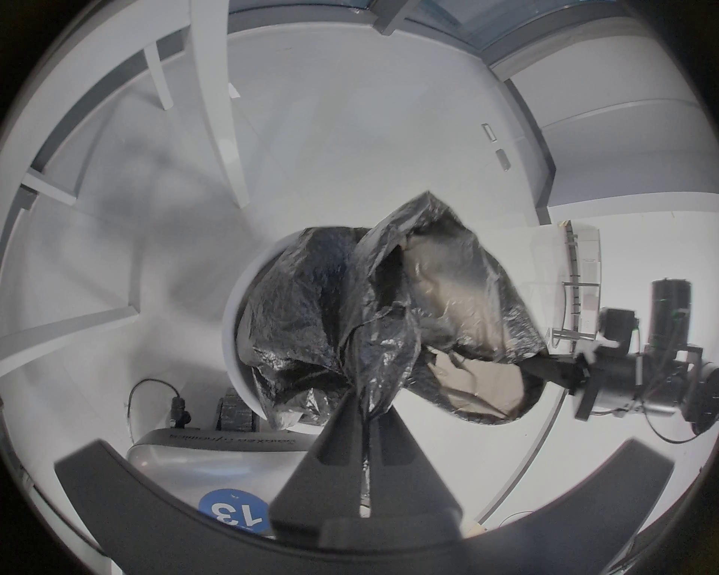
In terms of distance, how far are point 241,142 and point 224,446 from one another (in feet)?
1.824

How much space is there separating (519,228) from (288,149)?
1.108 meters

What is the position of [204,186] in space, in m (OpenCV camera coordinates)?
(-0.318, -0.208, 0.303)

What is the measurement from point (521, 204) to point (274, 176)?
3.999 ft

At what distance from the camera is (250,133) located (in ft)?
1.092

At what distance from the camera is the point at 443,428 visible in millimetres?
642

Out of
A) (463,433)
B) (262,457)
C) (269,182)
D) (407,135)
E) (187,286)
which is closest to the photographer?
(262,457)

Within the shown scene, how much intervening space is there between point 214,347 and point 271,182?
1.197ft

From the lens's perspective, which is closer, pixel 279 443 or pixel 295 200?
pixel 279 443

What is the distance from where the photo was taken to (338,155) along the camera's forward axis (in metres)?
0.422

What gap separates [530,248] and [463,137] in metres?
0.729

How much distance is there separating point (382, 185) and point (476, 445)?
51.02 inches

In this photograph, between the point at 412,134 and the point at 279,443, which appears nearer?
the point at 279,443

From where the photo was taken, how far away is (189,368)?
0.305m

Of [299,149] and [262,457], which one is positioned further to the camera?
[299,149]

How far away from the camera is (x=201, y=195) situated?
303mm

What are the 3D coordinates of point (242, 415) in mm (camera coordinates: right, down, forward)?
(-191, 208, 251)

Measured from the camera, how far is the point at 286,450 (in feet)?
0.656

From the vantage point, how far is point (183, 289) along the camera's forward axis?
300 millimetres

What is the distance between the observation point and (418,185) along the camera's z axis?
527 mm

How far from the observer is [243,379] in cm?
14.9

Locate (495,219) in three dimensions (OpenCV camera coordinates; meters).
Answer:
(0.594, -0.299, 0.714)

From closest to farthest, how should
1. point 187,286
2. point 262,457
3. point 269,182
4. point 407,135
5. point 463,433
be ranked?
point 262,457 < point 187,286 < point 269,182 < point 407,135 < point 463,433
